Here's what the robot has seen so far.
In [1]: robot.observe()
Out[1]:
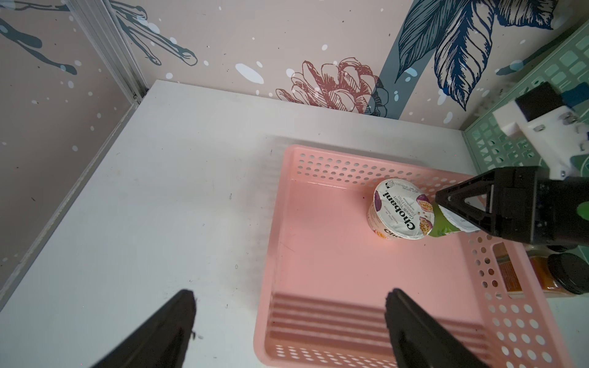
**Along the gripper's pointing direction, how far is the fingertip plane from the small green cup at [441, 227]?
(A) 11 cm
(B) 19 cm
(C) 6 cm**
B

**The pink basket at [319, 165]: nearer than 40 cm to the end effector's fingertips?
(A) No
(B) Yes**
B

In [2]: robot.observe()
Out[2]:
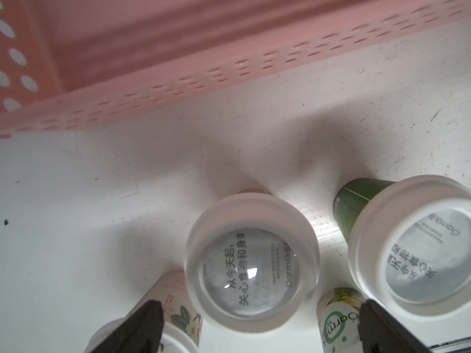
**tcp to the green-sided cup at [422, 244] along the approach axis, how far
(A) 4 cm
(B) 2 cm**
B

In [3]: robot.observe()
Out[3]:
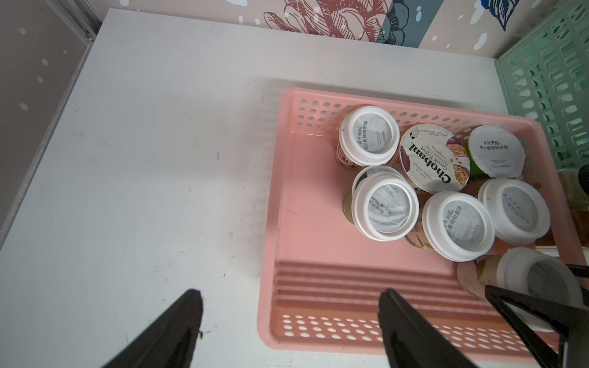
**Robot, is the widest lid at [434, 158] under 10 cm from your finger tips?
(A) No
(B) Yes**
A

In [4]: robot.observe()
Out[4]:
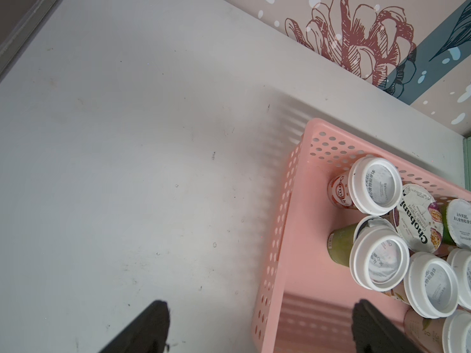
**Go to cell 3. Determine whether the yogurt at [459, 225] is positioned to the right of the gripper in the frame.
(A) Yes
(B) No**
A

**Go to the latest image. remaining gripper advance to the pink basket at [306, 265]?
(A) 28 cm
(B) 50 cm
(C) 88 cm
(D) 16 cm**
D

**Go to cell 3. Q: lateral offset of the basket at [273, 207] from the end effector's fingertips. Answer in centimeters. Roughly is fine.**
2 cm to the left

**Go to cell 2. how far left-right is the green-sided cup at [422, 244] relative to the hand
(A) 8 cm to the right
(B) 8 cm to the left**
A

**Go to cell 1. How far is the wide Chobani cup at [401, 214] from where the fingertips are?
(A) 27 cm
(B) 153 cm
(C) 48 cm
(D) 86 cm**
A

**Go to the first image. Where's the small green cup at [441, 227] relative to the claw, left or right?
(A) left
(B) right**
B

